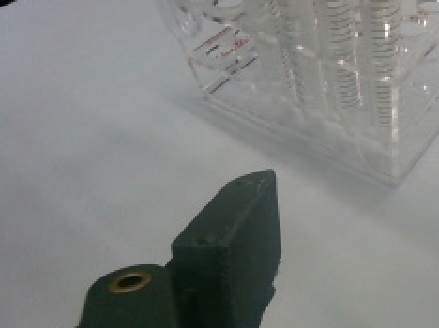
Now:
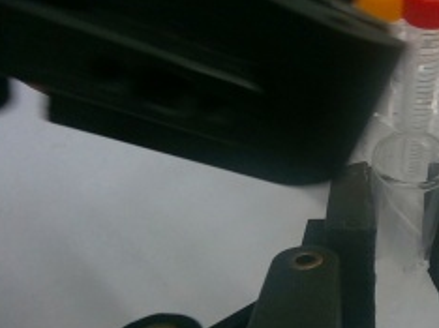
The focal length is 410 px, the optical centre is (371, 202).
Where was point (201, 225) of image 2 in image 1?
[142, 190]
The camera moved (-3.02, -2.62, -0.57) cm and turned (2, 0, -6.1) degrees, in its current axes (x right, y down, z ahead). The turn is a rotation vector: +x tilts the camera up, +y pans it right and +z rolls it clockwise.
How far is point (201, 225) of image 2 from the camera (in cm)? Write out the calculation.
Same point in image 1: (142, 190)
Lens distortion: small
Corrected for the turn = (142, 190) rotated by (-2, 0, 6.1) degrees = (144, 180)
Shift in x = 144 − 201 = -57 px
Pixels from centre = 144 − 371 = -227 px
Depth = (focal length × move right − pixels from centre × move ahead) / shift = (410 × (-3.02) − (-227) × (-0.57)) / (-57) = (-1238.2 − 129.39) / (-57) = -1367.59 / (-57) = 24.0 cm
